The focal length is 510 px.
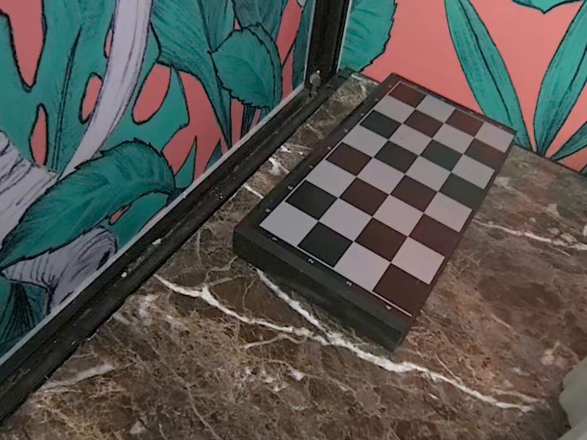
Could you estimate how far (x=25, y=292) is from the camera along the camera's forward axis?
36.2cm

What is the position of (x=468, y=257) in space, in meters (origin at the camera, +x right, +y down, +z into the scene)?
(0.149, 0.032, 0.432)

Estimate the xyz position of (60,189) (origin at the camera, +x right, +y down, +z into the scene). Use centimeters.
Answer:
(-15.5, -1.7, 35.3)

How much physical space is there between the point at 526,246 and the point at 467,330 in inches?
4.63

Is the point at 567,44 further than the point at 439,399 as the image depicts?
Yes

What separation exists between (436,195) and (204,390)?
9.61 inches

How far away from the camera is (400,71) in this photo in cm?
62.2

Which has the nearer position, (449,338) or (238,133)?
(449,338)

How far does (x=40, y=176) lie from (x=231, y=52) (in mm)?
214

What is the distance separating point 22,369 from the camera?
1.190ft

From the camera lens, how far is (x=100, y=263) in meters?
0.427

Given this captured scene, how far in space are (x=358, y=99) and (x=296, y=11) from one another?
10.5 cm

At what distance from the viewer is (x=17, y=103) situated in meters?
0.298

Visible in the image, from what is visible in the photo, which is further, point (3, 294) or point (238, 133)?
point (238, 133)

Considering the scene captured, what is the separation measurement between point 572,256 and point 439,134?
0.523 feet

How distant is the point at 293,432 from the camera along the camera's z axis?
0.308 meters

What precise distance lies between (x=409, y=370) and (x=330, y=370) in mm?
56

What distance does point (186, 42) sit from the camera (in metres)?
0.414

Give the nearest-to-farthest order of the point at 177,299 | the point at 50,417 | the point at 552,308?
the point at 50,417 < the point at 177,299 < the point at 552,308

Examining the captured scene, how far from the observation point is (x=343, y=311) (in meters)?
0.362

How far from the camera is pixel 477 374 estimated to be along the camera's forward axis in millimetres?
353

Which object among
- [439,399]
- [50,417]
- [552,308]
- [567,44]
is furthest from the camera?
[567,44]

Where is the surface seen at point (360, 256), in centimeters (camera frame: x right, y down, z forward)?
(5.0, 2.7, 38.0)
